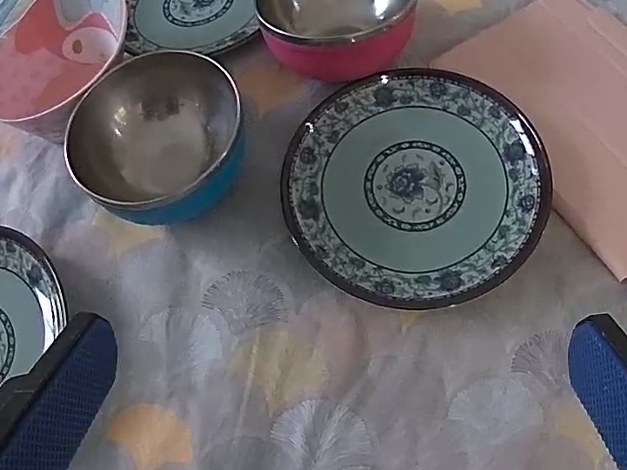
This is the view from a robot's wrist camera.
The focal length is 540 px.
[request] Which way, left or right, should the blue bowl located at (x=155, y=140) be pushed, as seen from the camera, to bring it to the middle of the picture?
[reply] Right.
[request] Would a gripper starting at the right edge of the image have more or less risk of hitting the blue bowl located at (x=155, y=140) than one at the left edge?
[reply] Less.
